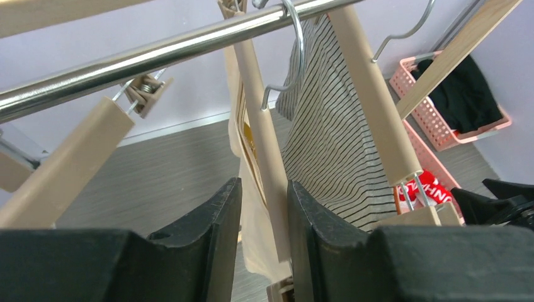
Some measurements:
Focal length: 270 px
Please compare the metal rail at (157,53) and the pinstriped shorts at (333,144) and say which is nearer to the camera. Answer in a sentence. Comparing the metal rail at (157,53) with the pinstriped shorts at (333,144), the nearer to the camera is the metal rail.
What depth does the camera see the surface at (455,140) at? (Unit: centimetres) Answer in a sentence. The range from the camera to the surface at (455,140) is 70.8 cm.
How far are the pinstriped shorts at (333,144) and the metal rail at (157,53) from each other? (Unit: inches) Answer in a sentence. The straight-line distance between the pinstriped shorts at (333,144) and the metal rail at (157,53) is 7.1 in.
